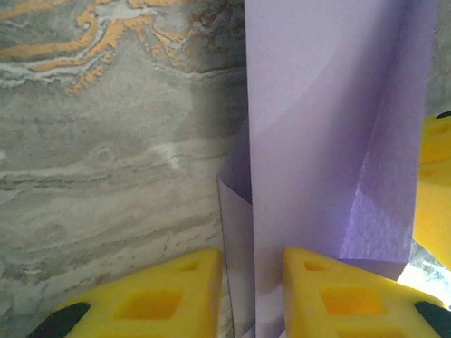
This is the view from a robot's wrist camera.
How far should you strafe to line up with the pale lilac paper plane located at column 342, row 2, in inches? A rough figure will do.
right: 1in
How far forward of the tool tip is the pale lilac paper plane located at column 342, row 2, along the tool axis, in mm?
24mm
